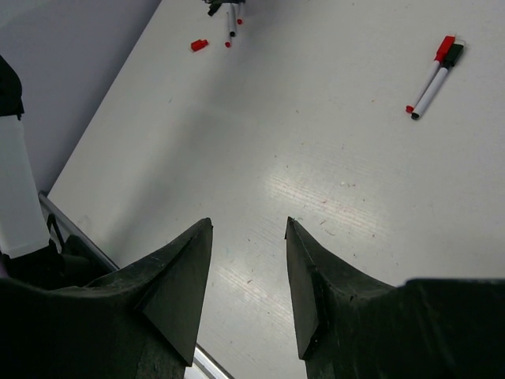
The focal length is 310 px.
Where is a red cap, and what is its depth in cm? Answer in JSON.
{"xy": [450, 39], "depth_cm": 38.1}
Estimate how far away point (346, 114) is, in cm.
42.7
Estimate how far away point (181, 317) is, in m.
0.095
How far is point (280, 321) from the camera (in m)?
0.381
